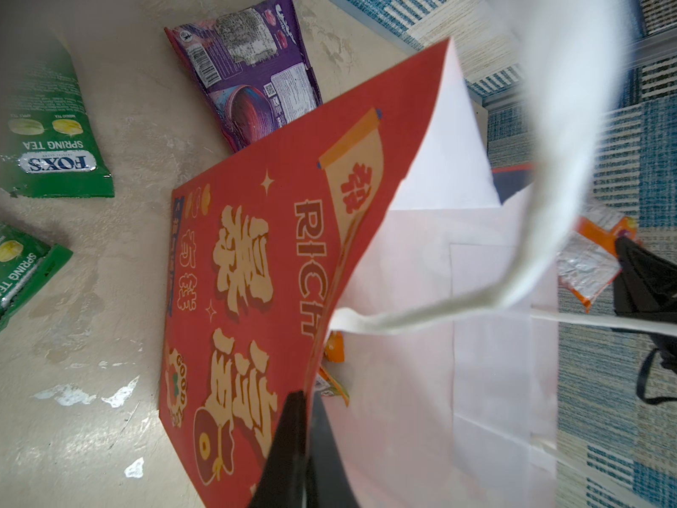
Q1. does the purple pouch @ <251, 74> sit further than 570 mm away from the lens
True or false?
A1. False.

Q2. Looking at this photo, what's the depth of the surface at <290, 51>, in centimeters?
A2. 32.1

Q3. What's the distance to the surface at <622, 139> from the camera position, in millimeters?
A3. 614

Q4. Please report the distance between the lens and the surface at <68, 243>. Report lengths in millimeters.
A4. 212

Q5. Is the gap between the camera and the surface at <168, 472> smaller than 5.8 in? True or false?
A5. False.

